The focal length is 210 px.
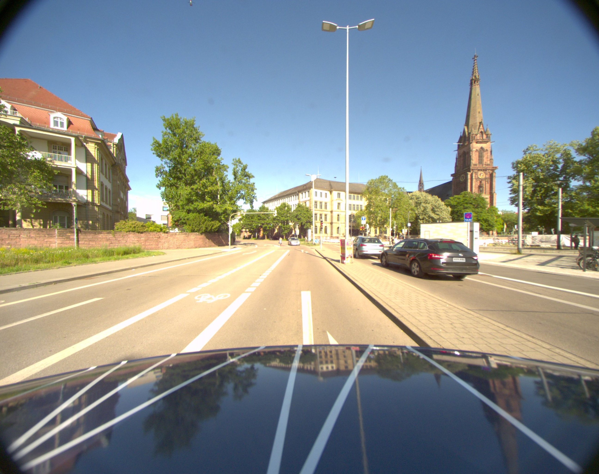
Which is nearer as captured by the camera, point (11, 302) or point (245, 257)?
point (11, 302)

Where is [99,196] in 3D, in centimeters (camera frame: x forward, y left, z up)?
(3042, 2904, 616)

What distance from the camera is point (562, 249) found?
2426 centimetres

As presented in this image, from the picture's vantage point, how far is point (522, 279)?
8.50m

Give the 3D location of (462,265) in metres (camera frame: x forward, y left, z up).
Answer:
(6.89, -5.29, -0.85)

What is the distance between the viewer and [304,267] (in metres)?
11.6

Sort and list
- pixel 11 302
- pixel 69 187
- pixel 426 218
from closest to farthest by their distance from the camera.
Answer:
pixel 11 302, pixel 69 187, pixel 426 218

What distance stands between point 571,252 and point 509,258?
42.3 feet

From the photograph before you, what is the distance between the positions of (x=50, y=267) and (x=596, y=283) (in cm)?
2373

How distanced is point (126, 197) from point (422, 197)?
81.1 metres

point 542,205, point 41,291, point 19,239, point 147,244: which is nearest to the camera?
point 41,291

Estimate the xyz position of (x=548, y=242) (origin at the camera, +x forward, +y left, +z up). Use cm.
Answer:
(3063, -3601, -45)

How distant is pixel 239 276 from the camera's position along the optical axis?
933 centimetres

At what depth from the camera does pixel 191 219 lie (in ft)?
101

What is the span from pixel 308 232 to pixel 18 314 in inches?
2539

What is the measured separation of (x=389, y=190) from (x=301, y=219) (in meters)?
27.6

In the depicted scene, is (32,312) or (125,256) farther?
(125,256)

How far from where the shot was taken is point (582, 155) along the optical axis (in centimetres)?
3883

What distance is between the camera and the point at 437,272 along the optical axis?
687 centimetres

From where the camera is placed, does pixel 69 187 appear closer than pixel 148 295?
No

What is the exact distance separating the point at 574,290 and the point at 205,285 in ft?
40.3

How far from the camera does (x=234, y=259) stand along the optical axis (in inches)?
658

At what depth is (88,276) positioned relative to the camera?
9.61m
